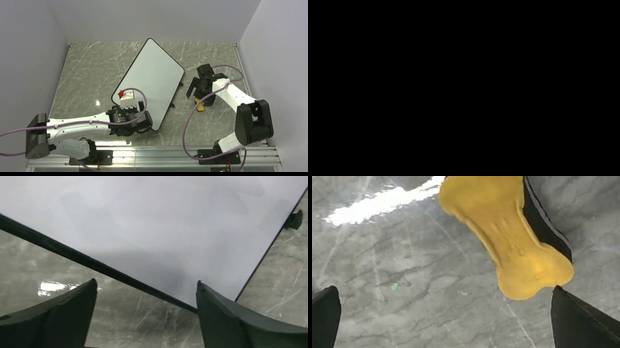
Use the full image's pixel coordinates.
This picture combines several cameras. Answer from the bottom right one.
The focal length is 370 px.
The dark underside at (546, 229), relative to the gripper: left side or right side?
My answer: right.
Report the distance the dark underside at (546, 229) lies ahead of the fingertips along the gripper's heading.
About 3.7 centimeters along the axis.
